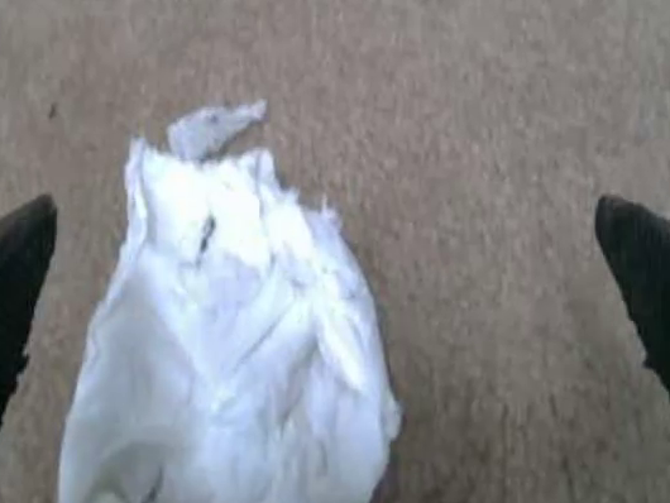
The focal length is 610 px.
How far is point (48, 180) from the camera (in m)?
0.18
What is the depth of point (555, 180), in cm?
18.5
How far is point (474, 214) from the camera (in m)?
0.18
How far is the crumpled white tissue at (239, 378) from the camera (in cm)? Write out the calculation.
Physical span ≈ 7.4 cm
Edge pixels: (86, 342), (401, 416)
Span in pixels = √((401 − 86)² + (416 − 342)²) = 324 px
Depth = focal length × physical span / span in pixels = 610 × 7.4 / 324 = 13.9 cm
